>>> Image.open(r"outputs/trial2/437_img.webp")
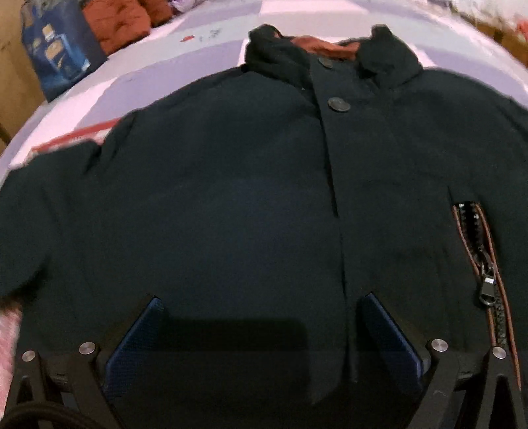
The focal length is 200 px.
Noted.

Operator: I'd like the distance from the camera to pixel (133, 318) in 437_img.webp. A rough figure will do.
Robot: 0.08m.
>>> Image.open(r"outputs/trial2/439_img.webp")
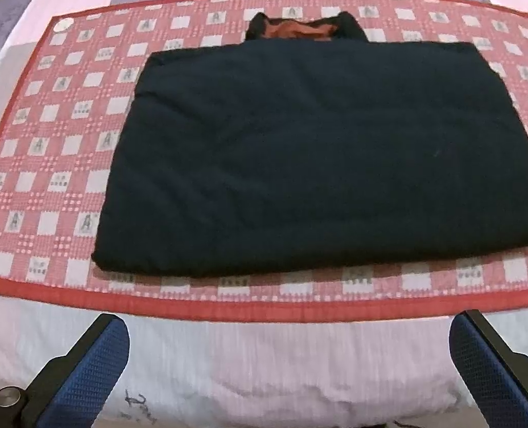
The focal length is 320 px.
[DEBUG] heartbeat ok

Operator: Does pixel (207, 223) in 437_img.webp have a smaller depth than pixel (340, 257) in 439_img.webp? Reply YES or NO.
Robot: YES.
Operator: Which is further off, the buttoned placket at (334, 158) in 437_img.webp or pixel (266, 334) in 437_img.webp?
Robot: The buttoned placket at (334, 158) in 437_img.webp.
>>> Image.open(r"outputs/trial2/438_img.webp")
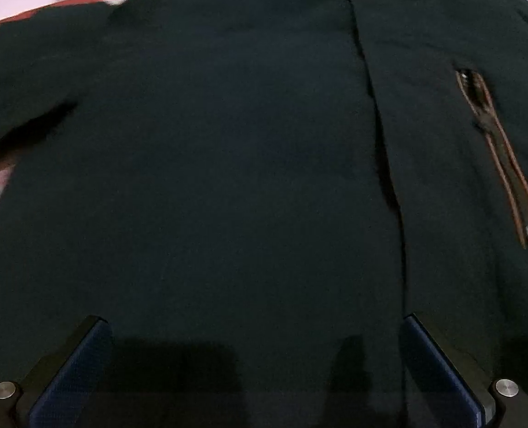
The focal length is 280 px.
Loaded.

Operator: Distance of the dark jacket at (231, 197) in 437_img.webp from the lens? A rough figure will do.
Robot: 0.13m.
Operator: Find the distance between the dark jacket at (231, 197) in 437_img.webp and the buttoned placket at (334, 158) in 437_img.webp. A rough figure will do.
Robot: 0.08m.
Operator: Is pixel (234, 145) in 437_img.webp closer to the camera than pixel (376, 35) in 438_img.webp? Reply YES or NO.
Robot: YES.
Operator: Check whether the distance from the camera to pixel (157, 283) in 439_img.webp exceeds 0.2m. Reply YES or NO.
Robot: YES.
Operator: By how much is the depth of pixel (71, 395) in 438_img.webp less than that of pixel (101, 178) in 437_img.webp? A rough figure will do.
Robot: 0.09m.
